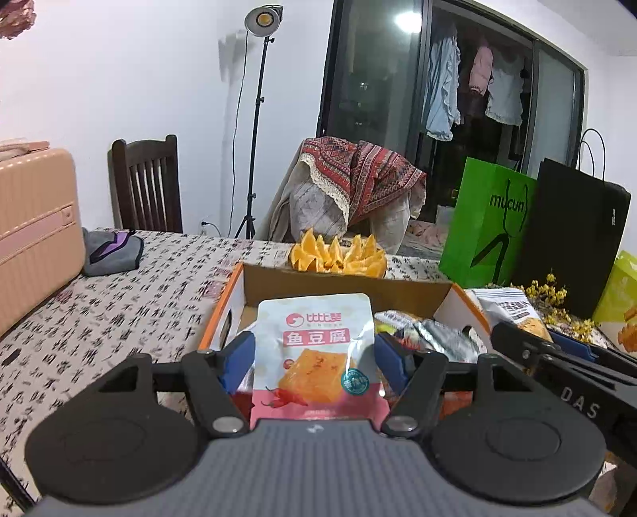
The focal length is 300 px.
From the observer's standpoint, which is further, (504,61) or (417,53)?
(504,61)

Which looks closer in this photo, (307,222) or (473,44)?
(307,222)

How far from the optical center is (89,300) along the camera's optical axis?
14.71 inches

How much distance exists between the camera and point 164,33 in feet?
2.362

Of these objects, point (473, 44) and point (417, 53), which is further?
point (473, 44)

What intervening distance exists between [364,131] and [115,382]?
210.2cm

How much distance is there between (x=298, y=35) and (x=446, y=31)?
1.504 meters

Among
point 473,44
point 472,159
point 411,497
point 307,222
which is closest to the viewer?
point 411,497

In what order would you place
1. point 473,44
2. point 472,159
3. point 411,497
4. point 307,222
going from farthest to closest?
1. point 473,44
2. point 307,222
3. point 472,159
4. point 411,497

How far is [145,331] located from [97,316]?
9.2 centimetres

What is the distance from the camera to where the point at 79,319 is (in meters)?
0.327

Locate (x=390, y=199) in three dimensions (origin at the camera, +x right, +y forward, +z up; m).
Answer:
(0.297, 1.147, 0.265)

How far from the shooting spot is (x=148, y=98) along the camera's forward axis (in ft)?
2.561

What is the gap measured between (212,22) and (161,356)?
1.576 m

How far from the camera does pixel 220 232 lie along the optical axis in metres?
1.873

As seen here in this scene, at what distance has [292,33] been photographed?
4.654 ft

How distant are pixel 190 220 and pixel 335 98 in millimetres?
1221

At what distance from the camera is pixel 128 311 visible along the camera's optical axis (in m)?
0.375

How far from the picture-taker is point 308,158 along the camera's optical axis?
1133mm

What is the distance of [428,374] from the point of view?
0.084m

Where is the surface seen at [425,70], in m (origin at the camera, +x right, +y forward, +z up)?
(0.767, 1.651, 1.363)

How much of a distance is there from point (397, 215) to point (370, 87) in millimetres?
1121

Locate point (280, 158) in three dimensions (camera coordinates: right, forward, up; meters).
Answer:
(-0.216, 1.724, 0.649)
